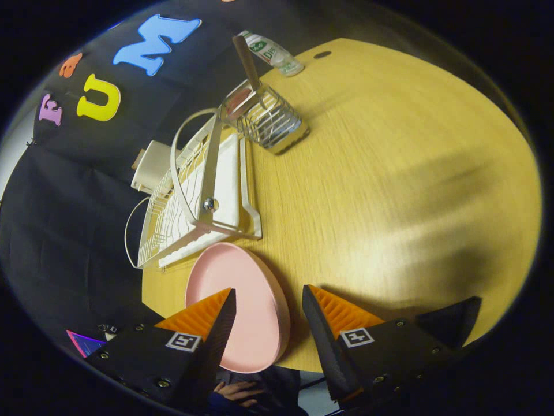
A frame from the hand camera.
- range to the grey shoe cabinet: not in this picture
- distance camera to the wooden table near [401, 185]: 145 mm
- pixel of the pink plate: [245, 300]
